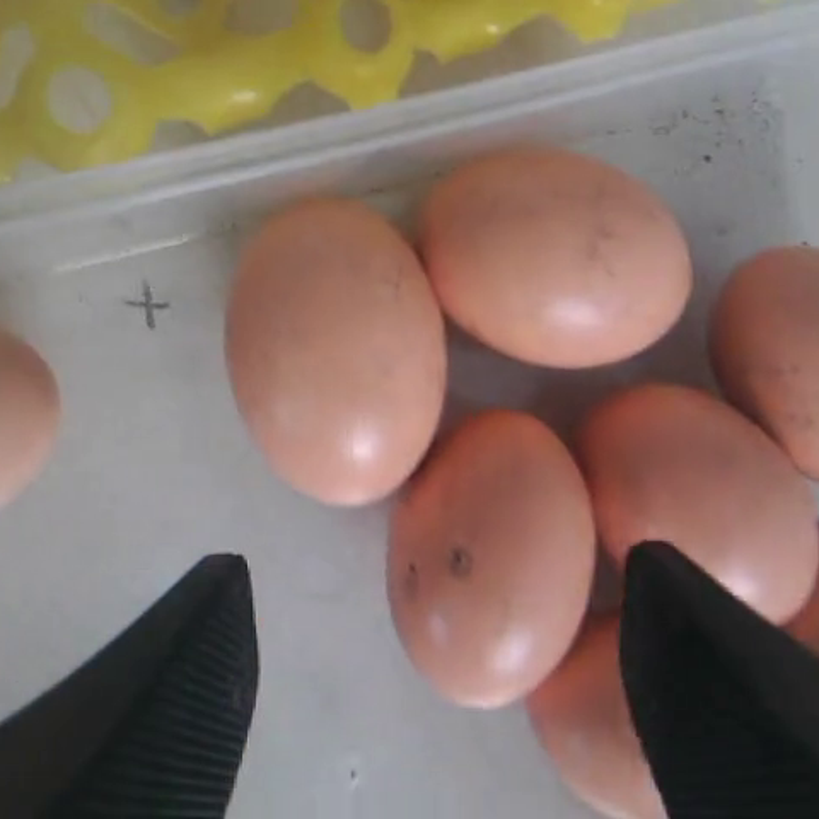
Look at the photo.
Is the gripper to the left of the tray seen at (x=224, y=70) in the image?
Nope.
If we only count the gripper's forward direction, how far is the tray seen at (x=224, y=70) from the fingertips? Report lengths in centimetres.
5.8
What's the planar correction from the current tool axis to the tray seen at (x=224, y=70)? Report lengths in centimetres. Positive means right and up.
(-3.6, 7.2)
